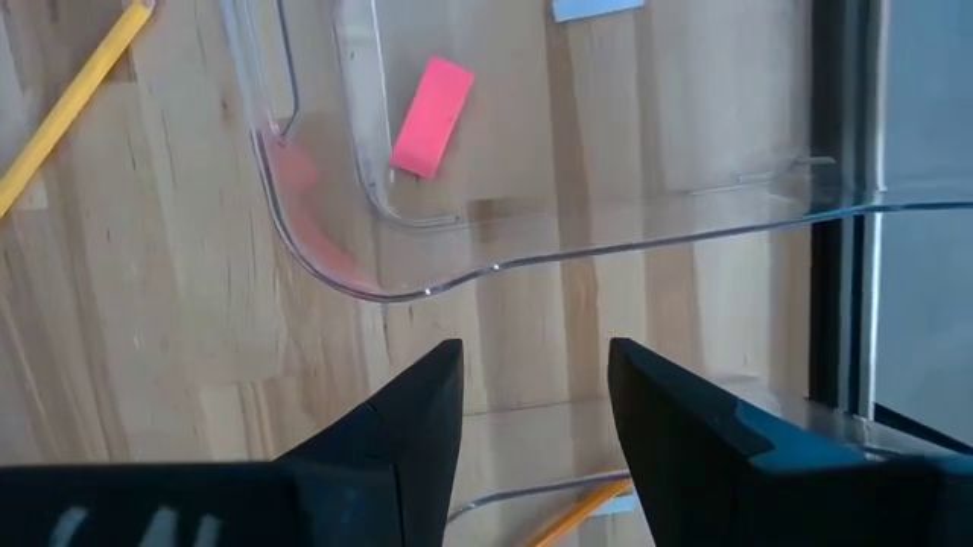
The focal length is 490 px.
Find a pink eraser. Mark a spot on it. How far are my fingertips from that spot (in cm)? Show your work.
Where the fingertips would meet: pixel (543, 360), depth ≈ 10.9 cm
Pink eraser: pixel (447, 78), depth ≈ 22.2 cm
Forward = object depth − fingertip depth = 22.2 − 10.9 = 11.3 cm
Right of the fingertips ≈ -3.2 cm
Down from the fingertips ≈ -10.8 cm
Total distance = √(forward² + right² + down²) = √(11.3² + (-3.2)² + (-10.8)²) = 16.0 cm
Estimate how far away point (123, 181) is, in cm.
21.6
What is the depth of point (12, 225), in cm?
21.1
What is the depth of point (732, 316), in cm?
27.2
